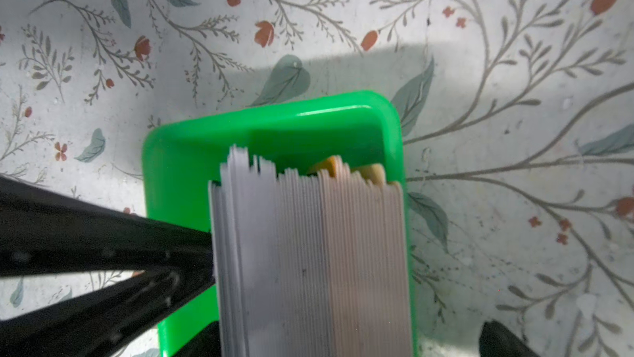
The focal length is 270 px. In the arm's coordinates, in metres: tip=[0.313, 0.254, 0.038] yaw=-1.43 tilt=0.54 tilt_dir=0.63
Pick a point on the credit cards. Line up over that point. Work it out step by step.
Credit cards: pixel (311, 281)
Spot straight below the gripper: (354, 336)
Error right in the image: about -0.007 m
Error up in the image: about 0.025 m
Image right, in the arm's axes = (cos(yaw), sin(yaw)) = (cos(-1.43), sin(-1.43)) = (0.140, -0.990)
Image up, in the arm's axes = (-sin(yaw), cos(yaw)) = (0.990, 0.140)
Move = error right * image right + error up * image up = -0.007 * (0.140, -0.990) + 0.025 * (0.990, 0.140) = (0.024, 0.010) m
Goal = tip + move = (0.313, 0.254) + (0.024, 0.010) = (0.337, 0.264) m
Distance to move = sqrt(0.024^2 + 0.010^2) = 0.026 m
Lined up before the move (within 0.02 m)? 0.026 >= 0.02, so no
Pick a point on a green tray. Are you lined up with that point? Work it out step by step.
Green tray: pixel (175, 149)
Spot straight below the gripper: (354, 336)
Error right in the image: about -0.065 m
Error up in the image: about 0.063 m
Image right, in the arm's axes = (cos(yaw), sin(yaw)) = (cos(-1.43), sin(-1.43)) = (0.140, -0.990)
Image up, in the arm's axes = (-sin(yaw), cos(yaw)) = (0.990, 0.140)
Move = error right * image right + error up * image up = -0.065 * (0.140, -0.990) + 0.063 * (0.990, 0.140) = (0.053, 0.073) m
Goal = tip + move = (0.313, 0.254) + (0.053, 0.073) = (0.366, 0.327) m
Distance to move = sqrt(0.053^2 + 0.073^2) = 0.090 m
Lined up (within 0.02 m)? 0.090 >= 0.02, so no
